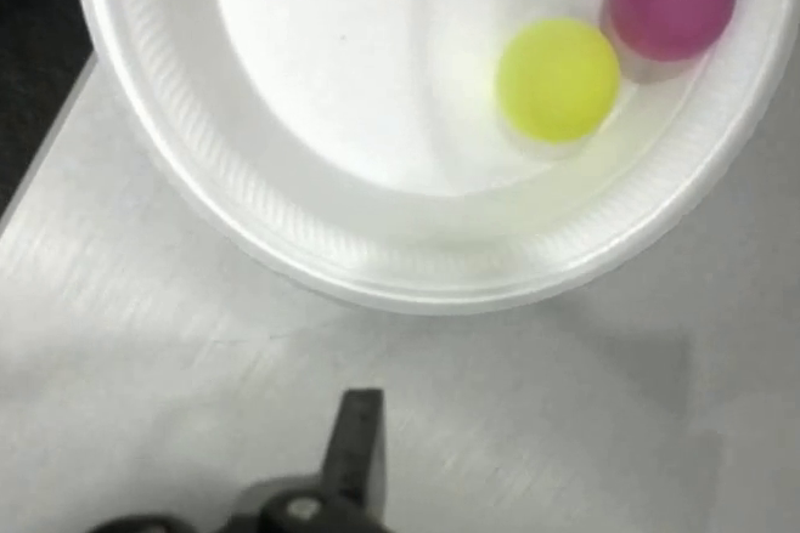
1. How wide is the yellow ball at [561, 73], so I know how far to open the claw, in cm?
~3.9 cm
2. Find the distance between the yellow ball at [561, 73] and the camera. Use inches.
~11.1 in
